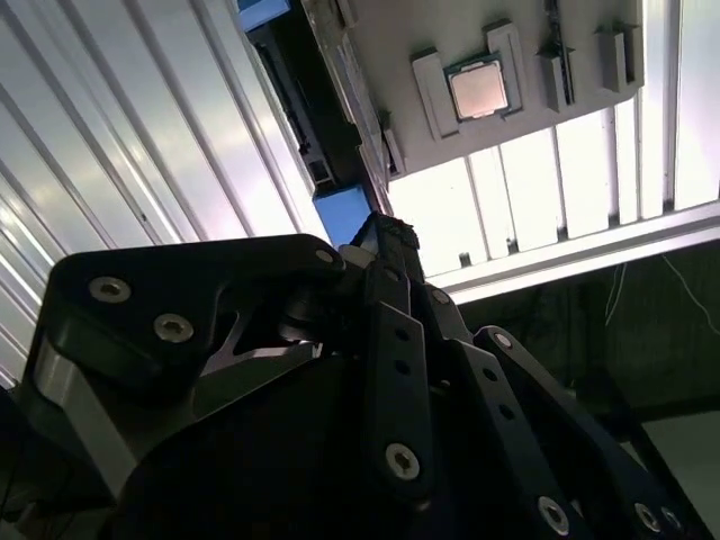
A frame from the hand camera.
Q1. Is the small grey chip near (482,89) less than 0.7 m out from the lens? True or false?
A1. True.

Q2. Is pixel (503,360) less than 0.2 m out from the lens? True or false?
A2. True.

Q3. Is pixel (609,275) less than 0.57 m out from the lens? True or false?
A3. False.

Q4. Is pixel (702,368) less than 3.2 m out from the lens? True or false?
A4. True.

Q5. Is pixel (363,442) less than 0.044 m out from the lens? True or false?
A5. False.

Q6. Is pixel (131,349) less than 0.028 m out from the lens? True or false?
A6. False.

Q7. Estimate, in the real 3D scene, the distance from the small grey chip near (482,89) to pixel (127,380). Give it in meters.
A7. About 0.279 m.

